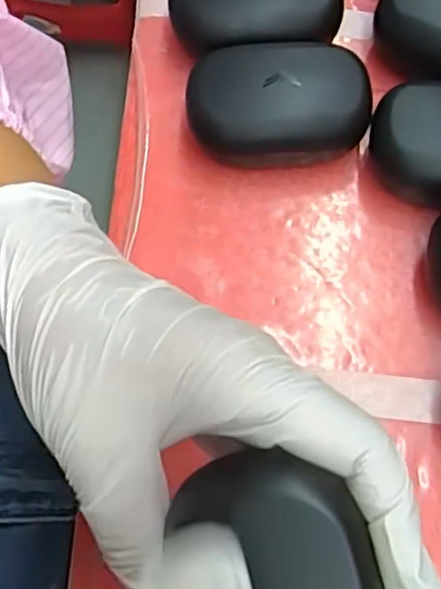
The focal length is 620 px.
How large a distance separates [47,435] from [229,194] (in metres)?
0.170

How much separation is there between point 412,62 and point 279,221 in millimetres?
107

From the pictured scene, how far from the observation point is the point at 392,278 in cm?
28.9

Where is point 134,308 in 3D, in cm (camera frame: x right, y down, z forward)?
(-2.4, 0.4, 17.9)

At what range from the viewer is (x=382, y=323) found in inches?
11.08

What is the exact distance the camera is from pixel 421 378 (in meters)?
0.270

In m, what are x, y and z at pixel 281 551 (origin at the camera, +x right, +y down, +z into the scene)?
(0.016, 0.067, 0.158)

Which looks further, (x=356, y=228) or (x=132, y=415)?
(x=356, y=228)

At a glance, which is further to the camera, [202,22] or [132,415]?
[202,22]

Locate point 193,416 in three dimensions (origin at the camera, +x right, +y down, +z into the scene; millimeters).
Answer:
(-7, 33, 167)

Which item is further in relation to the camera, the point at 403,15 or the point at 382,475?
the point at 403,15

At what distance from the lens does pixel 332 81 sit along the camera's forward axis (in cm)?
29.2

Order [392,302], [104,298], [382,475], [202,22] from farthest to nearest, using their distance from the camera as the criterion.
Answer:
[202,22] > [392,302] > [104,298] > [382,475]

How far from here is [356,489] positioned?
0.160 metres

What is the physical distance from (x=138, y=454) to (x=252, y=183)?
17.8 centimetres

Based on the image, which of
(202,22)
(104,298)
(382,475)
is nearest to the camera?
(382,475)

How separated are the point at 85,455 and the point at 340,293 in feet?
0.510

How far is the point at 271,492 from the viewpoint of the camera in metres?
0.158

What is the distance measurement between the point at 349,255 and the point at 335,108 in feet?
0.223

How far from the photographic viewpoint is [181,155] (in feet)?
1.044

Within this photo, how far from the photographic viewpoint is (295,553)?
0.157 meters

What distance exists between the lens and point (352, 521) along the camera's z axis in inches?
6.33
